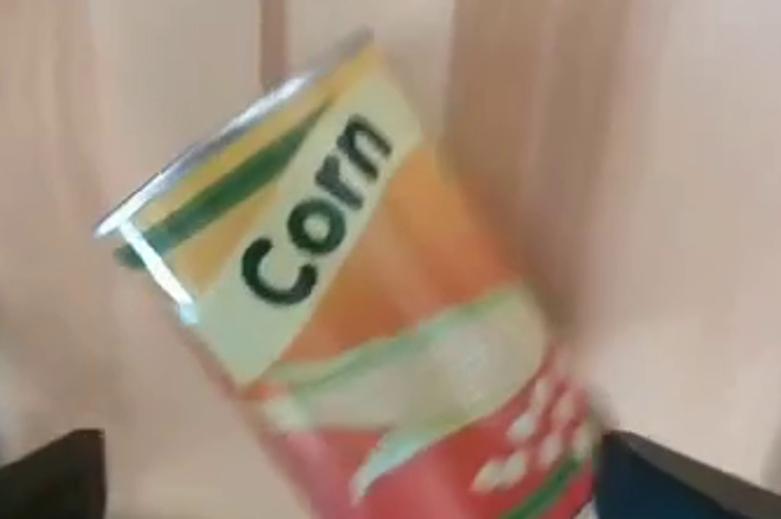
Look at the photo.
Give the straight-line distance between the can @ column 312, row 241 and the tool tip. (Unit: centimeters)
~3.9cm
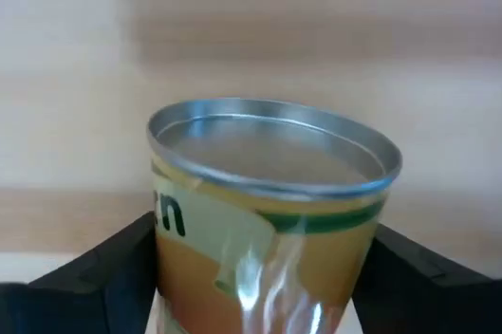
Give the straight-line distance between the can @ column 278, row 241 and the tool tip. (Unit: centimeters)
~4.4cm
